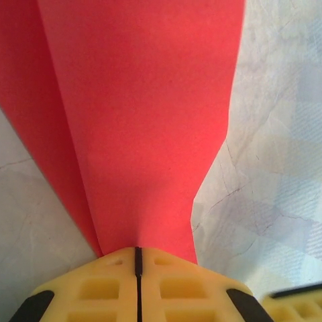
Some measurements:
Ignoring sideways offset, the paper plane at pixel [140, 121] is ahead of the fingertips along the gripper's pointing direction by 1.0 cm.
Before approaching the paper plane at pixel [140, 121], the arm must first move 0.0 cm to the right and 4.8 cm up.
